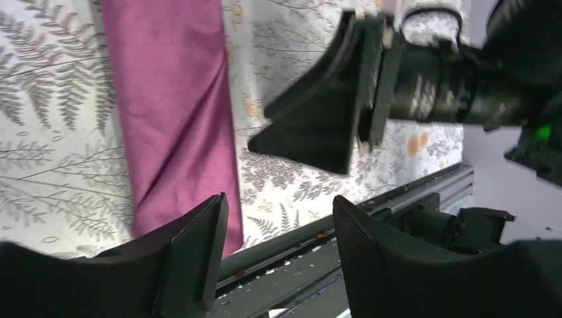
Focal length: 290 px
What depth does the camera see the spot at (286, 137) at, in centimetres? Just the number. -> 21.3
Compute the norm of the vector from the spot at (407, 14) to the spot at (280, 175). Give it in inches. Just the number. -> 12.7
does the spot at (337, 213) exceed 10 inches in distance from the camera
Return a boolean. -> false
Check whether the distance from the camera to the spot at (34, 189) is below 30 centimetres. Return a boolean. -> true
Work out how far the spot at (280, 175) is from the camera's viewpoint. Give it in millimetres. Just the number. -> 311
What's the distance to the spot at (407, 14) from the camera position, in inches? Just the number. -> 16.7
